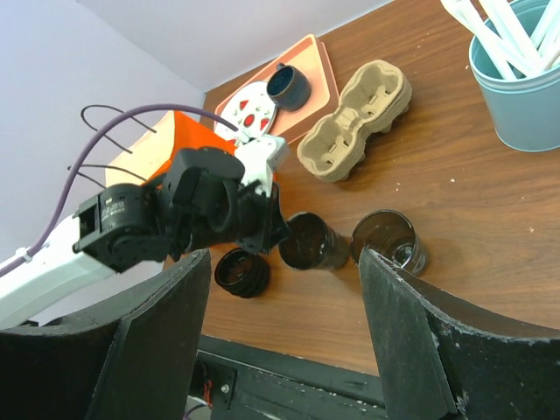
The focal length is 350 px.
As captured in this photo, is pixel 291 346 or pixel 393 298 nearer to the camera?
pixel 393 298

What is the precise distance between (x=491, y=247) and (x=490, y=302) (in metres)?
0.071

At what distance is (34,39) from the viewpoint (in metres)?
0.759

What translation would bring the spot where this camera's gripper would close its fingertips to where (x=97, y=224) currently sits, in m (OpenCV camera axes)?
(-0.184, -0.009, 0.185)

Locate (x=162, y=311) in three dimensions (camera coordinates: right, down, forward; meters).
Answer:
(-0.034, 0.026, 0.093)

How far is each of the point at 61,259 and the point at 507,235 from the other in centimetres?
51.1

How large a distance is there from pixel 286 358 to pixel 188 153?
407mm

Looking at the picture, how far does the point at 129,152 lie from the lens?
24.34 inches

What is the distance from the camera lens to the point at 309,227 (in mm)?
552

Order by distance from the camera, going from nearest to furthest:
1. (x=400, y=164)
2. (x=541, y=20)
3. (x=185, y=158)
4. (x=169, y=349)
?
1. (x=169, y=349)
2. (x=185, y=158)
3. (x=541, y=20)
4. (x=400, y=164)

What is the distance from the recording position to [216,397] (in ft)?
2.124

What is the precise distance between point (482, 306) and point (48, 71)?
3.183 feet

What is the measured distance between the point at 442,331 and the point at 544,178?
1.533ft

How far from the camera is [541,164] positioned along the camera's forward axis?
43.5cm

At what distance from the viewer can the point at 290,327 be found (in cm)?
60.1

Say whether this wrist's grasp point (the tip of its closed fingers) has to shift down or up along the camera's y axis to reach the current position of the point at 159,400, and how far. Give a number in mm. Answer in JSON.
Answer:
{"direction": "down", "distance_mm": 32}

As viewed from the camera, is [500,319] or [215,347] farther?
[215,347]

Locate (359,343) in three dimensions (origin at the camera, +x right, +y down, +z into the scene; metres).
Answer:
(0.108, 0.192, 0.515)

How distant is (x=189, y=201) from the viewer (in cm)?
34.7

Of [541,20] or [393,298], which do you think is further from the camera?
[541,20]

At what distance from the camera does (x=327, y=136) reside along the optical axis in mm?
620

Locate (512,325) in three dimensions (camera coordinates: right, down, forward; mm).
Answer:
(46, 22, 69)

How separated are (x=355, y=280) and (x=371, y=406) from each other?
7.04 inches

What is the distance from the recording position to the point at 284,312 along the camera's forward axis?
2.033ft

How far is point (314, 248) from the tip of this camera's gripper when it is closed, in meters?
0.421

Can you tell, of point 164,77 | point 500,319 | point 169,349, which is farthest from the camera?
point 164,77

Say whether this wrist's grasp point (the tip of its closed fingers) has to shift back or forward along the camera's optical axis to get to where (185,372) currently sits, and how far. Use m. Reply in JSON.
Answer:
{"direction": "back", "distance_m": 0.036}
